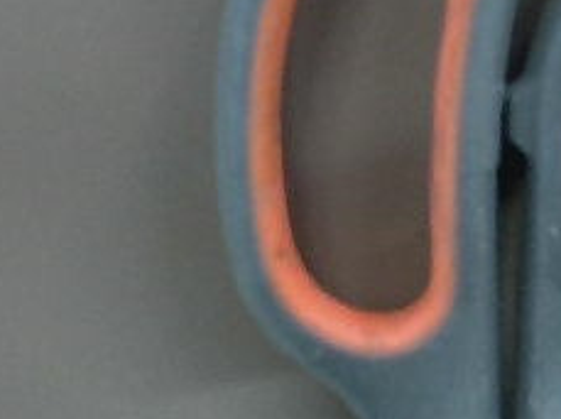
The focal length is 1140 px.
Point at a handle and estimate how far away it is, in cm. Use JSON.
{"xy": [417, 373], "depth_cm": 13.9}
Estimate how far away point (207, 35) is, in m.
0.145
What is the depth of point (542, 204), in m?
0.136
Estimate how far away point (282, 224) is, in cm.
14.2
